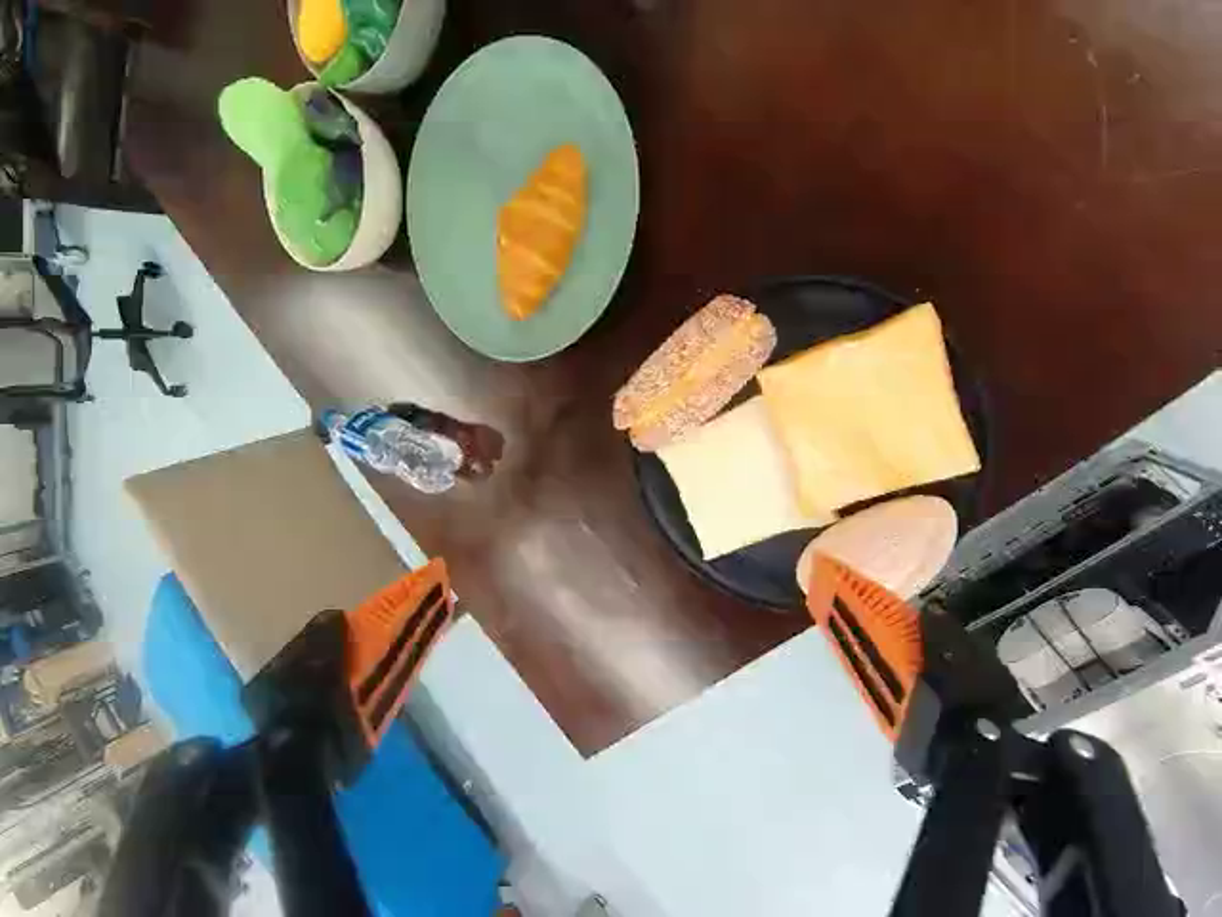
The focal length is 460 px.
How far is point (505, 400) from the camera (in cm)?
47.5
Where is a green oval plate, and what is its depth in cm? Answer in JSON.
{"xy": [527, 94], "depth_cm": 38.3}
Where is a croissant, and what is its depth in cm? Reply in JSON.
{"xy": [541, 220], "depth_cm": 36.8}
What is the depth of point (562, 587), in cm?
49.9
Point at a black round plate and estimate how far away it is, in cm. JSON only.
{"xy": [812, 310], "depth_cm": 32.8}
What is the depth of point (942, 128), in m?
0.282
